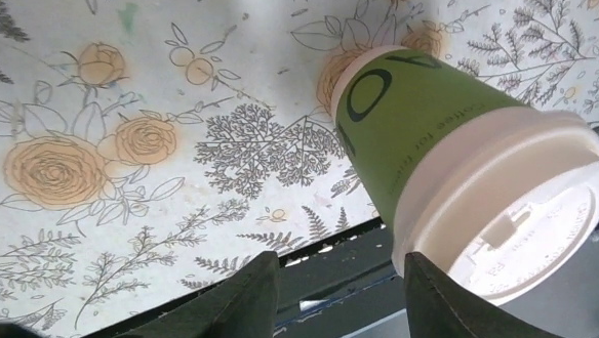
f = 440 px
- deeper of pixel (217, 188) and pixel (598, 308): pixel (598, 308)
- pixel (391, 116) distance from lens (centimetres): 17.9
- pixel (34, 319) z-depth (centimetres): 26.1
